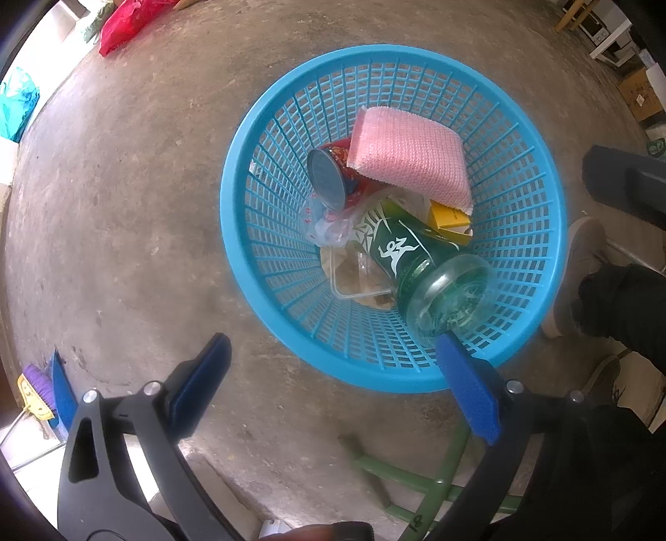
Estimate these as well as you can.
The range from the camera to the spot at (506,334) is 14.0 cm.
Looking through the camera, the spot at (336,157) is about 19.2 cm away.
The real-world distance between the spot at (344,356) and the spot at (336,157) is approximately 14.8 cm.
